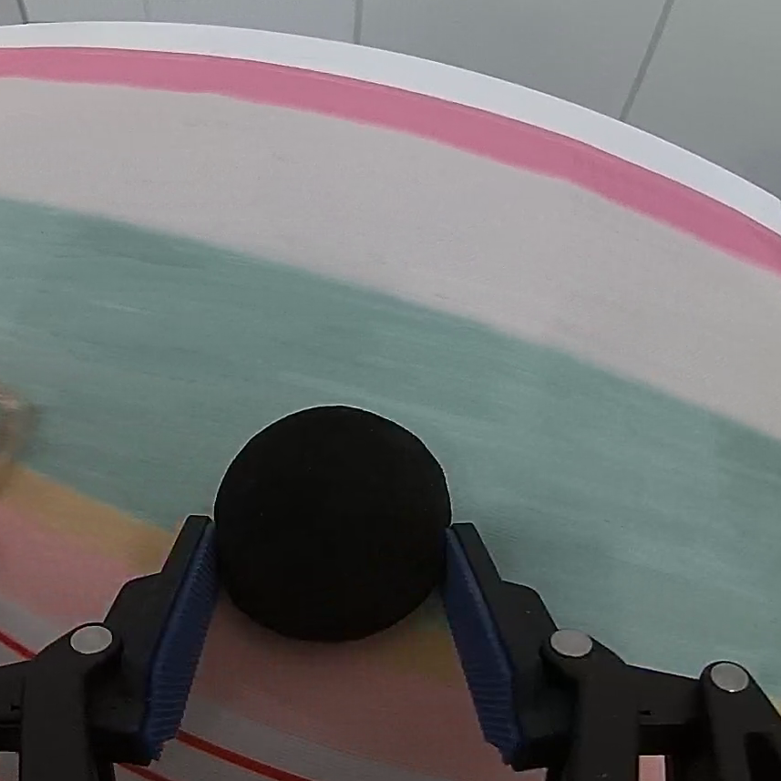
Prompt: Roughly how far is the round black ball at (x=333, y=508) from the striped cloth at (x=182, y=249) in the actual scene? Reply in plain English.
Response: The distance separating the round black ball at (x=333, y=508) and the striped cloth at (x=182, y=249) is roughly 9.8 centimetres.

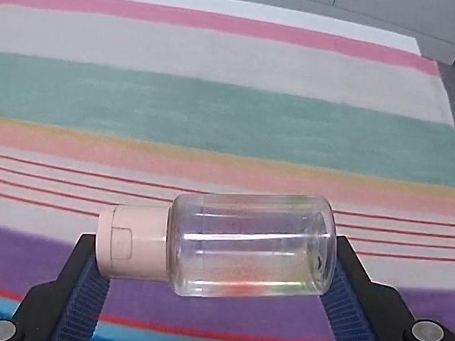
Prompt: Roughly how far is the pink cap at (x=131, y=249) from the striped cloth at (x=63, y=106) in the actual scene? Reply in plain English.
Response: The distance separating the pink cap at (x=131, y=249) and the striped cloth at (x=63, y=106) is roughly 32.7 centimetres.

